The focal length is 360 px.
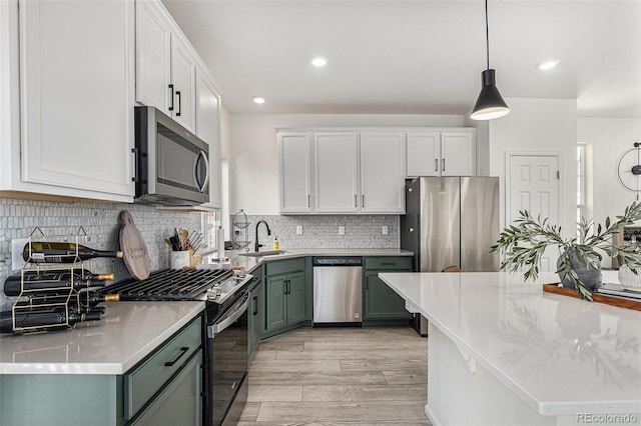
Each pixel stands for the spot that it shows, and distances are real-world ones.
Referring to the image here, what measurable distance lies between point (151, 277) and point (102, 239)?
432 mm

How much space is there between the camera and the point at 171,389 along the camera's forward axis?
4.24ft

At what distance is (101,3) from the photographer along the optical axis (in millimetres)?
1423

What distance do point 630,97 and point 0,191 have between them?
556cm

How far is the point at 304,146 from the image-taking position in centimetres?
432

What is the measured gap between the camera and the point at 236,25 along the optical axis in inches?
98.2

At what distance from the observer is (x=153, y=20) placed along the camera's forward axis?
6.06ft

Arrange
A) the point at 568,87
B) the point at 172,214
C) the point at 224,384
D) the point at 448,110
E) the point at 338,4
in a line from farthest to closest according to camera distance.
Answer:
1. the point at 448,110
2. the point at 568,87
3. the point at 172,214
4. the point at 338,4
5. the point at 224,384

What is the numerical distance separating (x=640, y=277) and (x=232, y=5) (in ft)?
8.63

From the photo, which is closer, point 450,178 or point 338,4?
point 338,4

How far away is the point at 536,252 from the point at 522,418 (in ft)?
2.31

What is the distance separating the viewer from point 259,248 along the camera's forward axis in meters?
4.52

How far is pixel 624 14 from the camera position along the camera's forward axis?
2.40 m

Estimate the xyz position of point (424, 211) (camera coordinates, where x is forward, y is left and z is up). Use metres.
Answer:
(3.87, -1.13, 0.02)

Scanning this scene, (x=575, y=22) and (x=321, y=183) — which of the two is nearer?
(x=575, y=22)

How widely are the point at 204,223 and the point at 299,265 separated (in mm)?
1164

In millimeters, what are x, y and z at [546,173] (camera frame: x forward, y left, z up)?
(4203, -2668, 467)

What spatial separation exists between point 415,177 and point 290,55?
2146 millimetres

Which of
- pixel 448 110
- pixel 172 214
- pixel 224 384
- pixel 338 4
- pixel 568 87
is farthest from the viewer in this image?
pixel 448 110

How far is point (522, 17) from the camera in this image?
7.90 feet

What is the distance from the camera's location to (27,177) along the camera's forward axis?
1036 millimetres

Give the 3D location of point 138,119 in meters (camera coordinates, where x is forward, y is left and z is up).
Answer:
(1.67, 0.86, 0.44)

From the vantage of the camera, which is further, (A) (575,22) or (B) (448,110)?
(B) (448,110)
